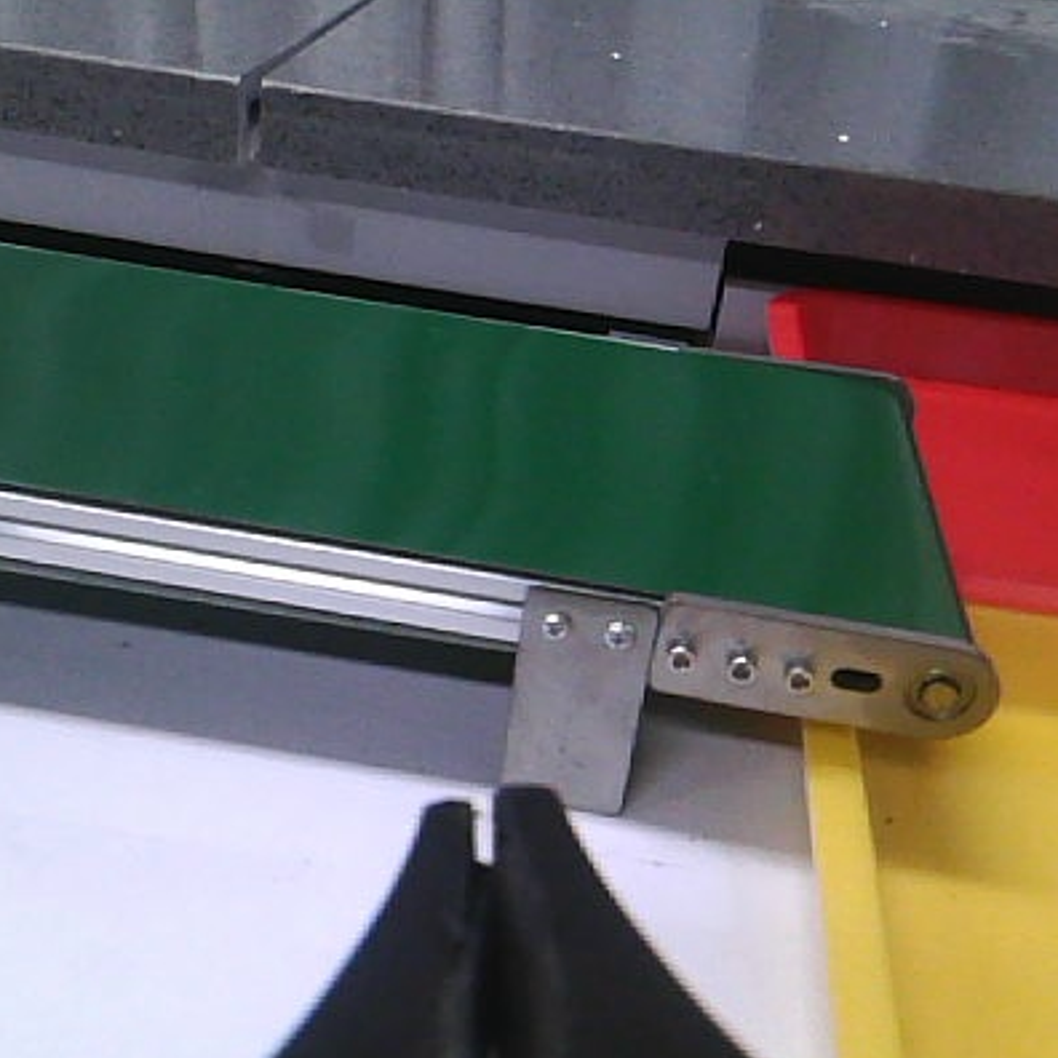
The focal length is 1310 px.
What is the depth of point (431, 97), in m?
0.595
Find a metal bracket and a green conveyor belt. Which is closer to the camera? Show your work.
Metal bracket: at (583, 650), depth: about 32.6 cm
Green conveyor belt: at (549, 455), depth: about 37.5 cm
Comparison: 32.6 < 37.5
Closer to the camera: metal bracket
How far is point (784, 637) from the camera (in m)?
0.314
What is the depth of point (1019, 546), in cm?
48.9
